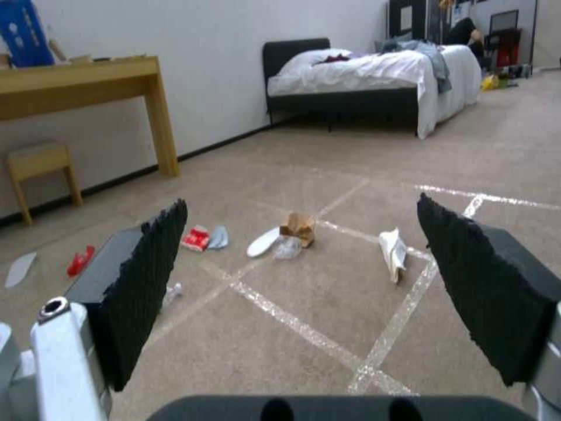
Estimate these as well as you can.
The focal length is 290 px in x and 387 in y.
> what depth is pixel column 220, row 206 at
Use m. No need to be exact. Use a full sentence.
From the lens, pixel column 220, row 206 is about 1.87 m away.
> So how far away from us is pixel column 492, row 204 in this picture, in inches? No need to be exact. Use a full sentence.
Pixel column 492, row 204 lies at roughly 54 in from the camera.
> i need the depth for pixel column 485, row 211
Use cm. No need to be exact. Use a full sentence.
Measured from the camera, pixel column 485, row 211 is 133 cm away.
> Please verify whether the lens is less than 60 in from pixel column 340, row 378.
Yes.
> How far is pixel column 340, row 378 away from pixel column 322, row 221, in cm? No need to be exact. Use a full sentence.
Measured point to point, pixel column 340, row 378 and pixel column 322, row 221 are 79 cm apart.
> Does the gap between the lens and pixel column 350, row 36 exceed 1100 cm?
No.
